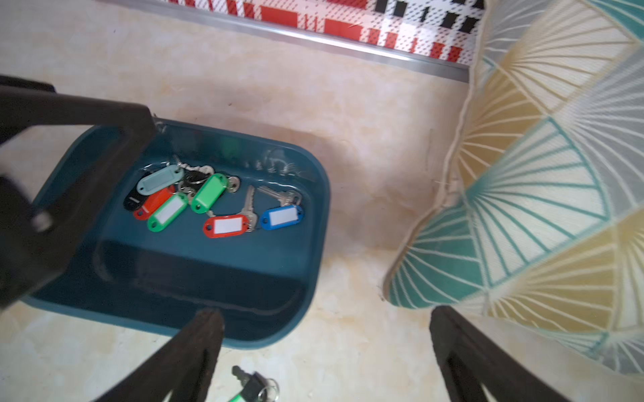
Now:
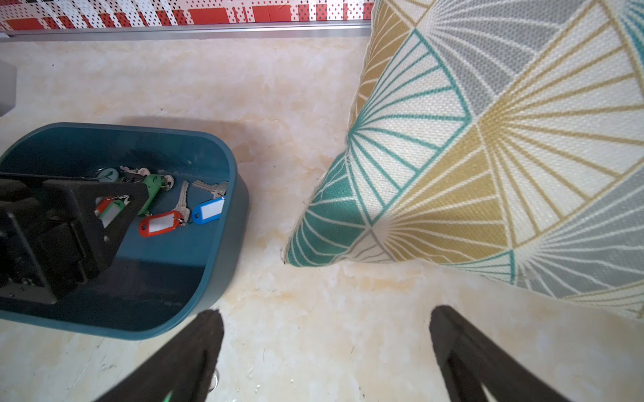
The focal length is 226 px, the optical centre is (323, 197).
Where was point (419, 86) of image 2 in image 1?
[561, 176]
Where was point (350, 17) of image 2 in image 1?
[417, 51]
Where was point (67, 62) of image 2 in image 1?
[130, 31]
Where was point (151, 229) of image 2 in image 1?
[217, 230]
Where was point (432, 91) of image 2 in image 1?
[574, 185]
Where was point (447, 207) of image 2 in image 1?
[565, 287]
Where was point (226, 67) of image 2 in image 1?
[298, 75]
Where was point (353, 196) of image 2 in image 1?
[477, 258]
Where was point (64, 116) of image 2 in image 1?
[125, 89]
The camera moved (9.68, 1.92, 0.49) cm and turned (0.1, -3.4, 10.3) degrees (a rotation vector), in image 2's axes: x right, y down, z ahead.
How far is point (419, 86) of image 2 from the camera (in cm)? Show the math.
Same point in image 1: (561, 176)
Lens distortion: small, but non-square pixels can throw off triangulation
Depth ≈ 12.5 cm
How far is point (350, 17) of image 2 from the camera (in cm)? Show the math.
Same point in image 1: (417, 51)
Lens distortion: small, but non-square pixels can throw off triangulation
Depth ≈ 38.3 cm
